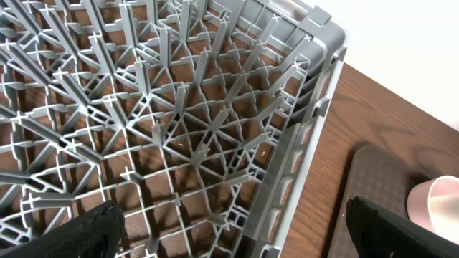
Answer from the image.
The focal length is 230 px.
Input: Where would you grab the pale whitish cup-like bowl at (432, 205), its left or right side, to pull it in toward the middle of the image?
Output: left
Input: Would the pale whitish cup-like bowl at (432, 205) be cut away before the middle if you cropped the photo bit by bit from its right side?
Output: yes
